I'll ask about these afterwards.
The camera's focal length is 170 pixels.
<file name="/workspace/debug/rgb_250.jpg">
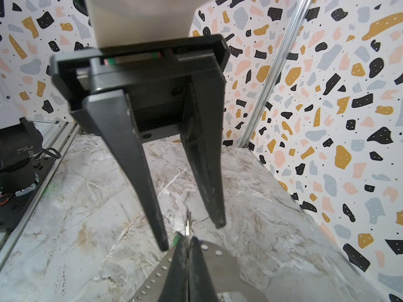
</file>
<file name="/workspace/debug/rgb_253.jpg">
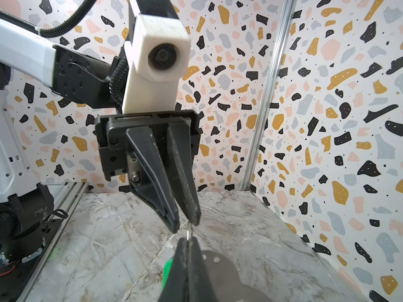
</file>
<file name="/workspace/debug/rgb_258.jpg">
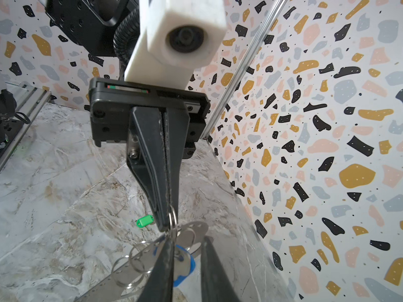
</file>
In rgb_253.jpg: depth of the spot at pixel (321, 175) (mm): 573
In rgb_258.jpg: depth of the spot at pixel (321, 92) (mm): 547
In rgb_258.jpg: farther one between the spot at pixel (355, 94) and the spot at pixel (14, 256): spot at pixel (355, 94)
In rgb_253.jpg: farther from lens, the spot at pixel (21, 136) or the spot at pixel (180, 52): spot at pixel (21, 136)
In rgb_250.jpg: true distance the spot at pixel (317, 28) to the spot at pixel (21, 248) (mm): 932
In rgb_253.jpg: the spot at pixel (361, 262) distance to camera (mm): 474
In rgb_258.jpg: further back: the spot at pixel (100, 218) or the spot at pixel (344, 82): spot at pixel (344, 82)
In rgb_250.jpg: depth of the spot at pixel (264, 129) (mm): 785
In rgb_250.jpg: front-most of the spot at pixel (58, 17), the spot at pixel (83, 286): spot at pixel (83, 286)
